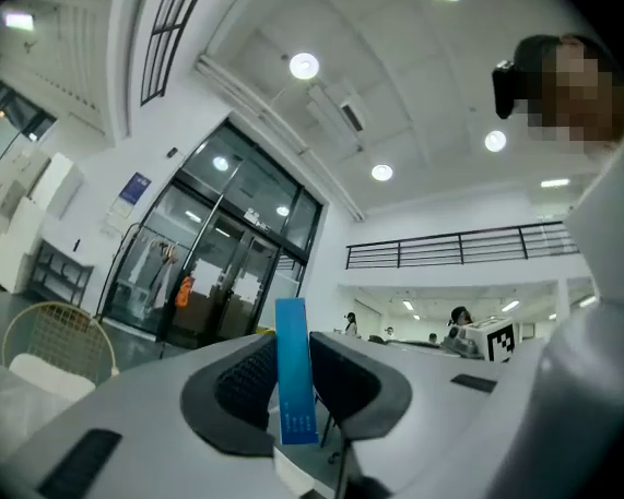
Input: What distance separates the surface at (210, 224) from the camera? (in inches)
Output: 101.5 inches.
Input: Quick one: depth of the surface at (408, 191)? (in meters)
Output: 4.805 meters.
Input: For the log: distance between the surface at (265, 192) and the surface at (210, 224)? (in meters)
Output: 1.548 meters.
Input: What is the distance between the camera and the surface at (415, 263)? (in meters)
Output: 3.738 meters.
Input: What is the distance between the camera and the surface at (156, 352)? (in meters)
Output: 1.412 meters.
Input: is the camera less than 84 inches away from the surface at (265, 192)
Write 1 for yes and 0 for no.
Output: 0
